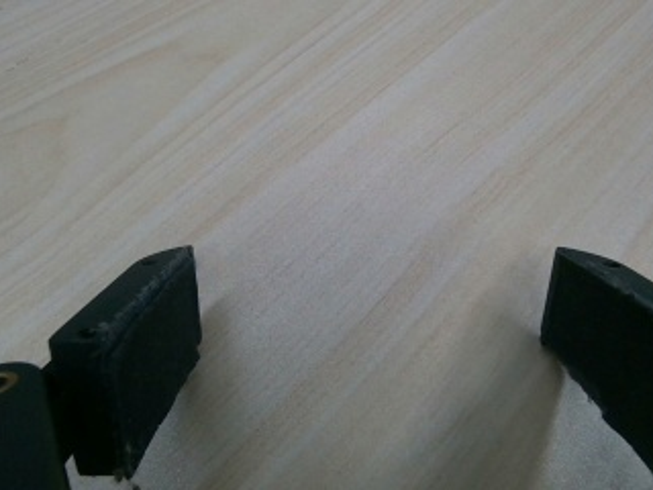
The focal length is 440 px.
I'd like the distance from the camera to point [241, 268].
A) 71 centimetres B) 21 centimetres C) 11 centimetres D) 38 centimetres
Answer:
C)
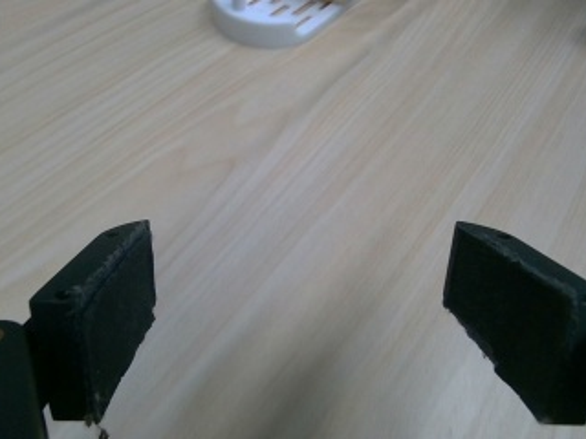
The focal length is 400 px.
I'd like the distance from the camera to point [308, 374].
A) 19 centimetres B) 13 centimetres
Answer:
B)
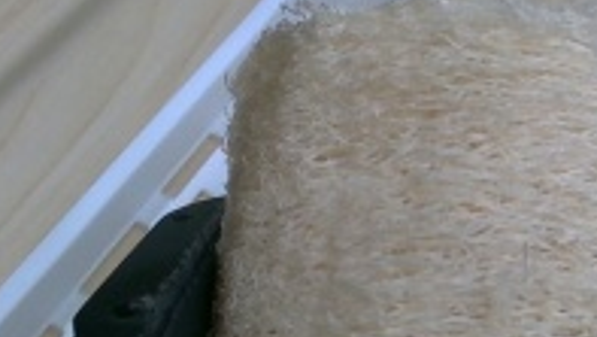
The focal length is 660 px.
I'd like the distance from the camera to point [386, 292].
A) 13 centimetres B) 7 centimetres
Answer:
B)
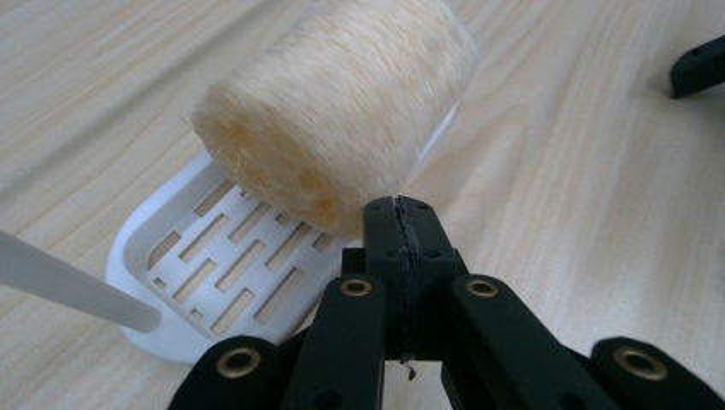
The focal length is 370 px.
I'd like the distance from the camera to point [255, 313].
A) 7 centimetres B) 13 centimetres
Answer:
B)
